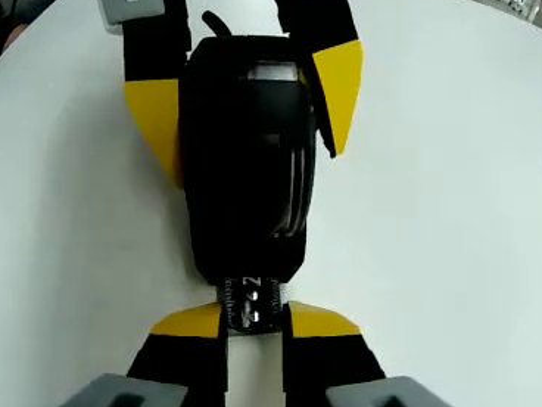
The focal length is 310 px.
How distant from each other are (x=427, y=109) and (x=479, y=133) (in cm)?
5.0

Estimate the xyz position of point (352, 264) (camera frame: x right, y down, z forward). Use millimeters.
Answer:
(39, 30, 146)

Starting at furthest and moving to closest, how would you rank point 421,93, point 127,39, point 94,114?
1. point 421,93
2. point 94,114
3. point 127,39

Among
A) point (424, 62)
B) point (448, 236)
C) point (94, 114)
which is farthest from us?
point (424, 62)

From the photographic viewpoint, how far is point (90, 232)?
142mm

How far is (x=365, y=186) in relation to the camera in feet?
0.56

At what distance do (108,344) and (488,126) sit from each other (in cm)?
30.3

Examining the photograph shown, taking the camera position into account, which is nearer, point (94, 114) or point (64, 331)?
point (64, 331)

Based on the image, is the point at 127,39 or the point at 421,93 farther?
the point at 421,93

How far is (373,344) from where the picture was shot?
0.13 m

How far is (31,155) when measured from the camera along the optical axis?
0.16 m

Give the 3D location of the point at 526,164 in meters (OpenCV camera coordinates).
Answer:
(0.215, -0.023, 0.195)

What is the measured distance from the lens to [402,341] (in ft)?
0.41

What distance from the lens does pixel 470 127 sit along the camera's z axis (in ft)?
0.69

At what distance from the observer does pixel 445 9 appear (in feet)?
1.24

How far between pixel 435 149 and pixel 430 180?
0.03 m

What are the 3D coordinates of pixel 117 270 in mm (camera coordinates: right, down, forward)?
(-72, 34, 134)

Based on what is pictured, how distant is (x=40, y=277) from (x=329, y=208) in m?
0.16

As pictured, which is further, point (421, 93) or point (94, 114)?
point (421, 93)

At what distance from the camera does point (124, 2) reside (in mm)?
79

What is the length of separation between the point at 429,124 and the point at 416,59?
101mm

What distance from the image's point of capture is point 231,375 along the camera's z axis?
116 mm

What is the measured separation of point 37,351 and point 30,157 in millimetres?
128
